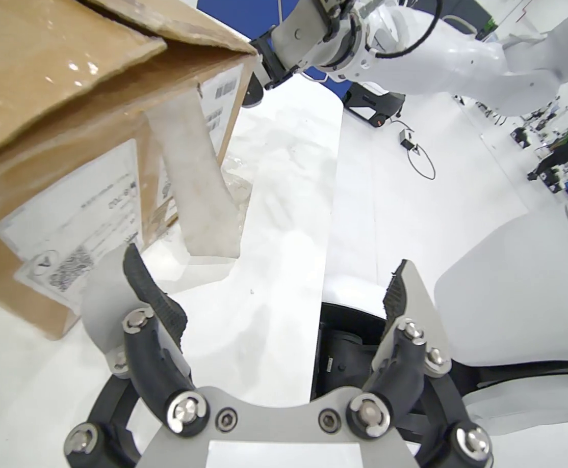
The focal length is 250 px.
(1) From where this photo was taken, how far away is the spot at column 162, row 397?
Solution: 6 cm.
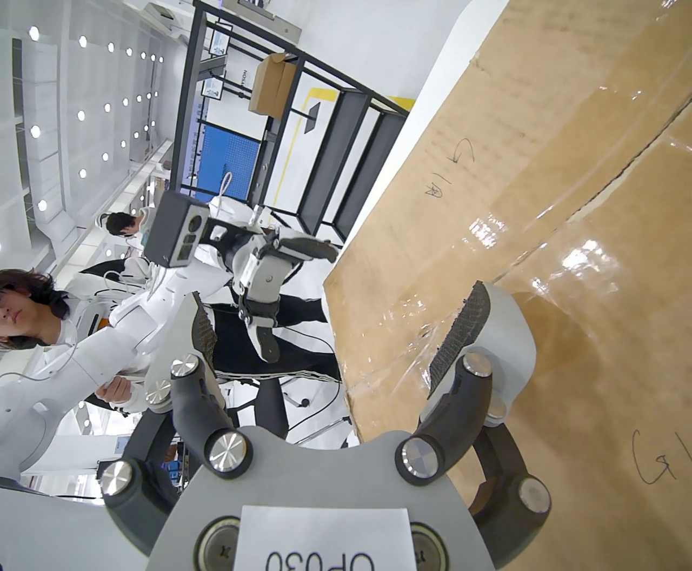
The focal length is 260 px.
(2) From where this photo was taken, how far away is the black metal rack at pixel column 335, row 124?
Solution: 133 cm.
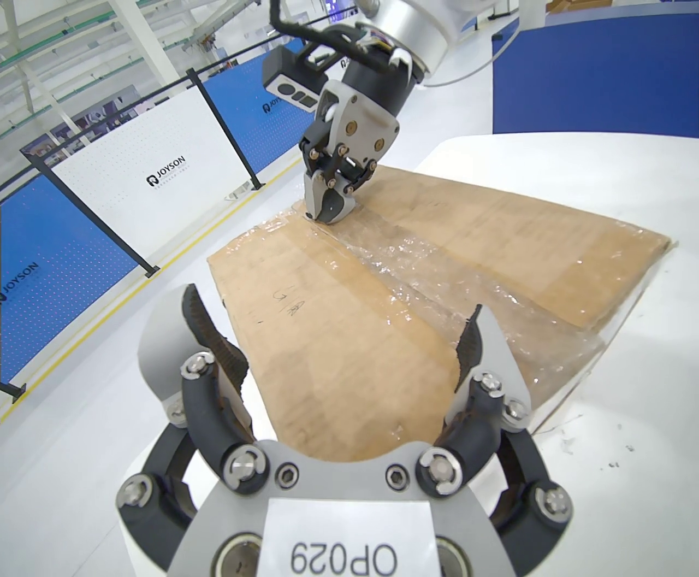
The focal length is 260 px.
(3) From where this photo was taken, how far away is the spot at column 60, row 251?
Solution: 185 cm.
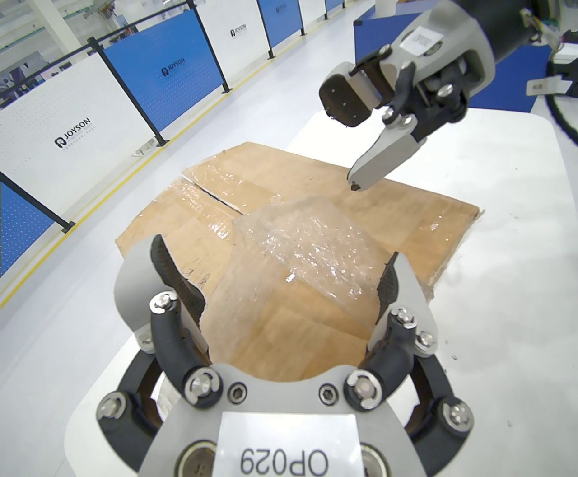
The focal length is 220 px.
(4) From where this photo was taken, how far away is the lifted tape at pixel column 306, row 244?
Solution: 18 cm.
